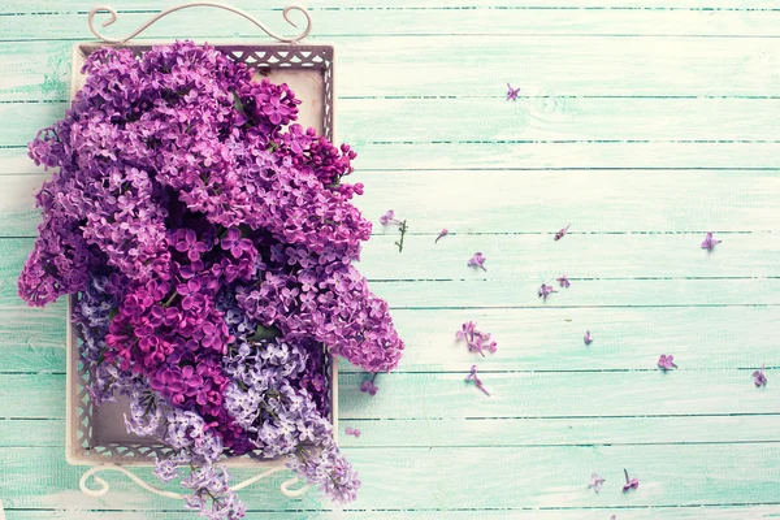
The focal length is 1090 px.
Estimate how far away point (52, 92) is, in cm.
109.8
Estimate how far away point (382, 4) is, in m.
1.115
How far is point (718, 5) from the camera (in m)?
1.130
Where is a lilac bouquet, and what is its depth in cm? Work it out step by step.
Position in the image: (206, 264)
Opposite edges: (128, 50), (334, 498)
Size in pixels = √((334 - 128)² + (498 - 50)²) = 493 px
Actual size ≈ 42.0 cm
Depth = focal length · actual size / size in pixels = 1090 · 42.0 / 493 = 92.9 cm
